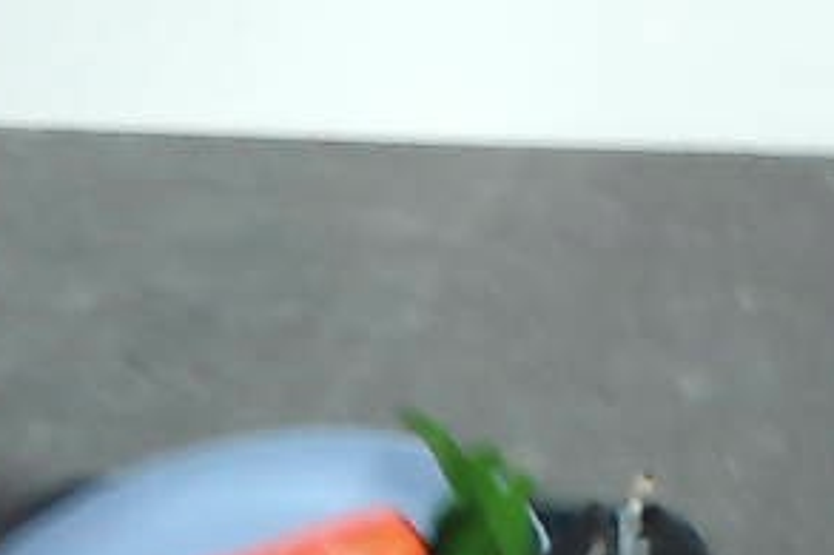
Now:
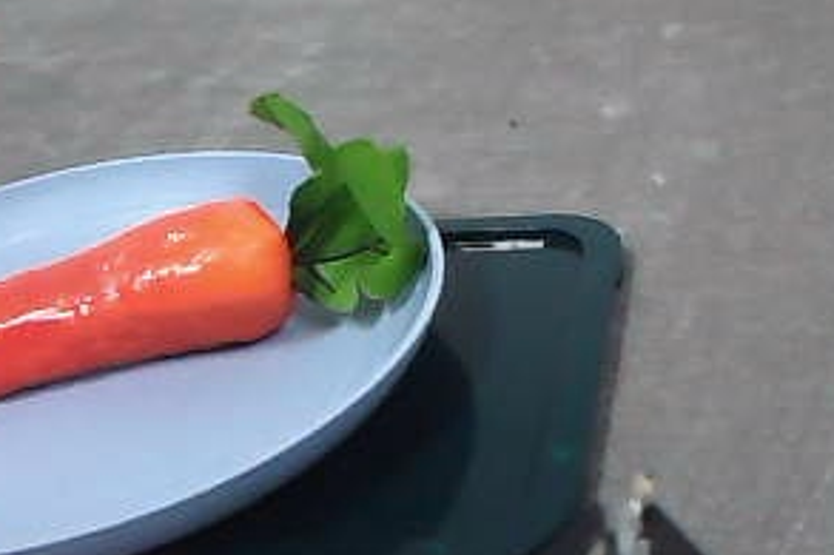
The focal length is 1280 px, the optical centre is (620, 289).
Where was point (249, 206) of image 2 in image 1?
[398, 519]
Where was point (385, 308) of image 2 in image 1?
out of view
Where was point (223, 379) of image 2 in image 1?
out of view
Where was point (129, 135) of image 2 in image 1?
[268, 377]
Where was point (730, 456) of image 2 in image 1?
out of view
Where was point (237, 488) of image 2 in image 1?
out of view
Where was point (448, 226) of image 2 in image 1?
[549, 508]
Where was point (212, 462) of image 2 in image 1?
out of view
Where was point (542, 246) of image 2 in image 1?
hidden
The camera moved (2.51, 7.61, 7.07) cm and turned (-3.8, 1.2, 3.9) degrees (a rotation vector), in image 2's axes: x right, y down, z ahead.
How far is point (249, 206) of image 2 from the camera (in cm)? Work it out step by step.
In image 1: (398, 519)
Lens distortion: small
With the camera's turn undone = (398, 519) rotated by (3.8, -1.2, -3.9) degrees = (386, 448)
Parallax in y = 448 - 206 = 242 px
Pixels from centre = 448 - 289 = 159 px
Depth = (focal length * move down - pixels from centre * move ahead) / parallax = (1280 * 7.61 - 159 * 7.07) / 242 = (9740.8 - 1124.13) / 242 = 8616.67 / 242 = 35.6 cm
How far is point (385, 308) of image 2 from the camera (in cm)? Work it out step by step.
In image 1: out of view, so can't triangulate
Estimated depth: about 37.7 cm
